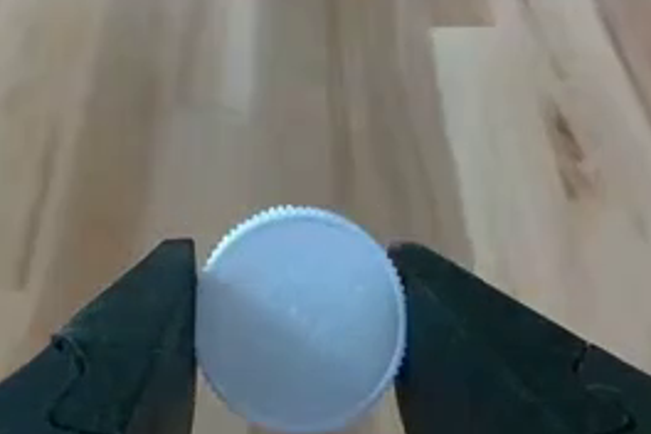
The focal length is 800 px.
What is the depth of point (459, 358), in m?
0.080
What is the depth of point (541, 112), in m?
0.364
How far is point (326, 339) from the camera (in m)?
0.095
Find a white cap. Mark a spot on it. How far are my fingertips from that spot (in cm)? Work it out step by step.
Where the fingertips would meet: at (306, 282), depth ≈ 11.0 cm
White cap: at (302, 321), depth ≈ 9.5 cm
Forward = object depth - fingertip depth = 9.5 - 11.0 = -1.5 cm
Right of the fingertips ≈ -0.2 cm
Down from the fingertips ≈ 0.2 cm
Total distance = sqrt(forward^2 + right^2 + down^2) = sqrt((-1.5)^2 + (-0.2)^2 + 0.2^2) = 1.5 cm
